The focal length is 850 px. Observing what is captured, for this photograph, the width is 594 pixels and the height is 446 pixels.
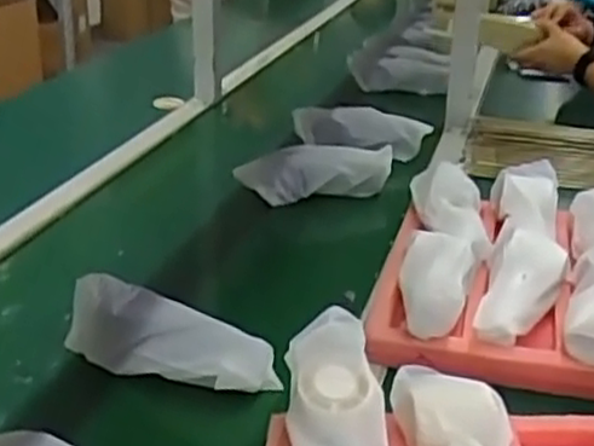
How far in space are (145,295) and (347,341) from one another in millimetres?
208

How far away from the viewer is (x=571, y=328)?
70.2cm

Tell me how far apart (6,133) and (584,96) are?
0.89m

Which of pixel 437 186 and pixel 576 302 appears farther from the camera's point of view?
pixel 437 186

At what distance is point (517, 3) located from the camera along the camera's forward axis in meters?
2.08

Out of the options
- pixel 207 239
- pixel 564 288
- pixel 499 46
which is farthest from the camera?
pixel 499 46

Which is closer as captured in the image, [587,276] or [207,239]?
[587,276]

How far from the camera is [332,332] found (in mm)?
622

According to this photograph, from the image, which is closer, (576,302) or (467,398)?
(467,398)

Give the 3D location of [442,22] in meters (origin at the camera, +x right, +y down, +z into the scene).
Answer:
(0.276, -0.382, 1.591)

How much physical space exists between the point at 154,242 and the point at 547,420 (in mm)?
771

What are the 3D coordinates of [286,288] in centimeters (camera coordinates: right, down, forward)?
(-1.6, 9.5, 124.8)

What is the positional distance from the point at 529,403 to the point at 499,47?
842 millimetres

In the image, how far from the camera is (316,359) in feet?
1.97

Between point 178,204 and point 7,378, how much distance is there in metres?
0.59

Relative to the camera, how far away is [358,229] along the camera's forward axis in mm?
1105

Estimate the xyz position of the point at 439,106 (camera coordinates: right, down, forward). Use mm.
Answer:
(246, -200, 1450)

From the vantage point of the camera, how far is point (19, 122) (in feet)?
4.22

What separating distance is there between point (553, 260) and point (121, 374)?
40.8 cm

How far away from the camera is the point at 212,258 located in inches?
48.57

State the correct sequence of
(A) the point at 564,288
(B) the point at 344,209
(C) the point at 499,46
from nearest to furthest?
1. (A) the point at 564,288
2. (B) the point at 344,209
3. (C) the point at 499,46

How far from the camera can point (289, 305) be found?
4.170 ft

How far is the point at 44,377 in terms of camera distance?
0.73 metres
